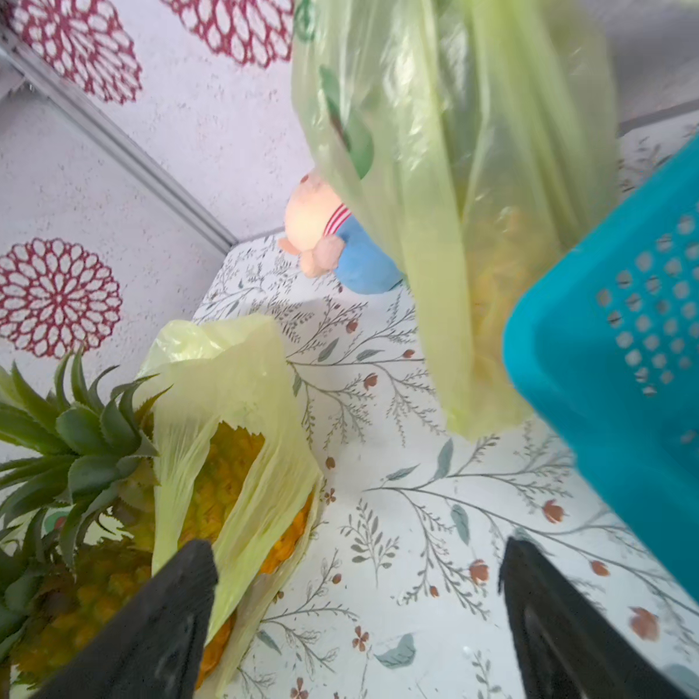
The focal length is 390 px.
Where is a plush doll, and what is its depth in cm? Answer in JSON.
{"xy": [334, 246], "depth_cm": 34.6}
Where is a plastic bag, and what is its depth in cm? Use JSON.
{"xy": [454, 100], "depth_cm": 15.6}
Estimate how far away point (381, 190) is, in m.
0.189
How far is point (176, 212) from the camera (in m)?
0.722
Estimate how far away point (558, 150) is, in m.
0.170
